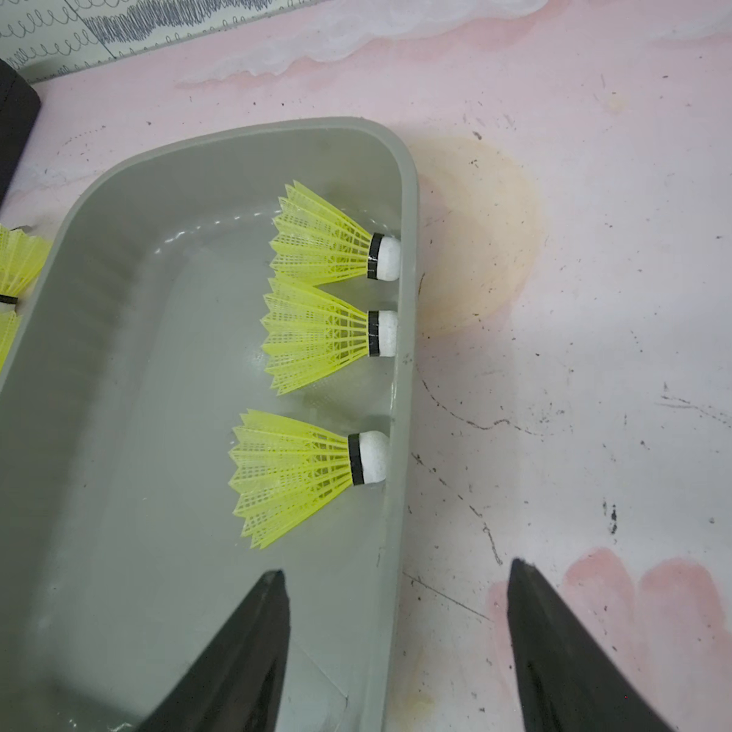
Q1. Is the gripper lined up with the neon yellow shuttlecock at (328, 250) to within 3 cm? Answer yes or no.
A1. No

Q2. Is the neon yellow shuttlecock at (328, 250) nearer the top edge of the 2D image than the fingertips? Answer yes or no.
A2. Yes

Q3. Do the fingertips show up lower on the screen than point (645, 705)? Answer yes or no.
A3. No

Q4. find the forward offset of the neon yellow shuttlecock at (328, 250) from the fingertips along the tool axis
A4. 18.0 cm

